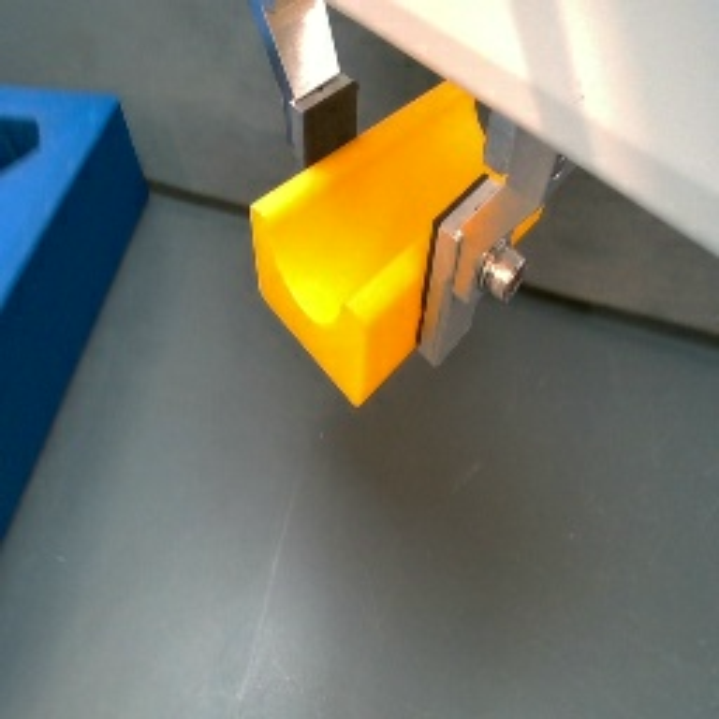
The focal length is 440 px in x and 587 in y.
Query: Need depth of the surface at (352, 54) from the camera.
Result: roughly 0.242 m
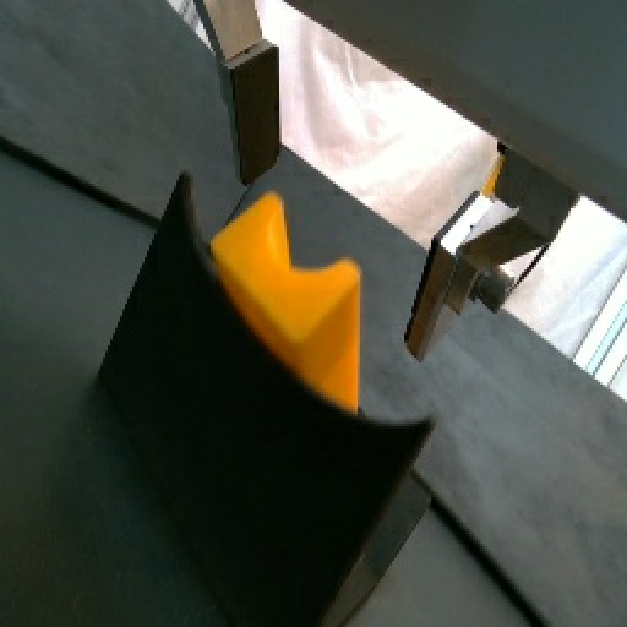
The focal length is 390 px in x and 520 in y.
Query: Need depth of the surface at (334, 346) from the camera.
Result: roughly 0.127 m
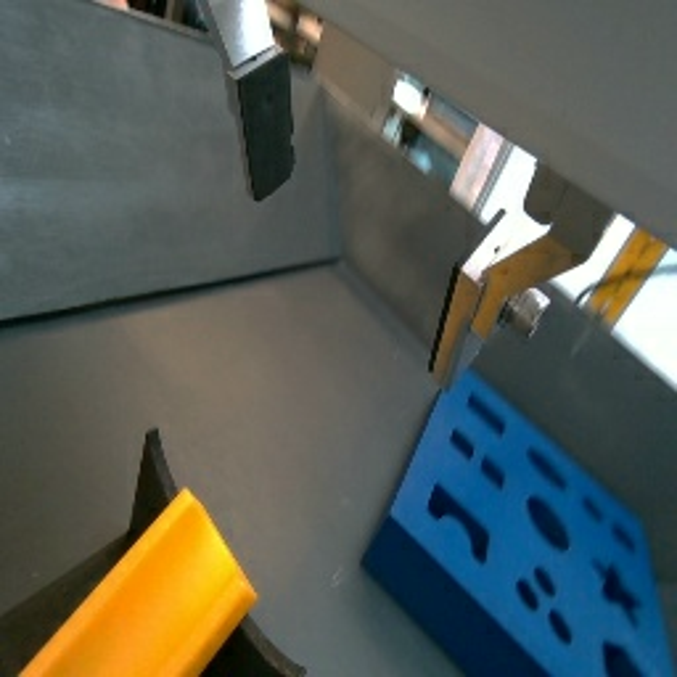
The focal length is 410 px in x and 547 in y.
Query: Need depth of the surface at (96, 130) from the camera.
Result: roughly 0.367 m
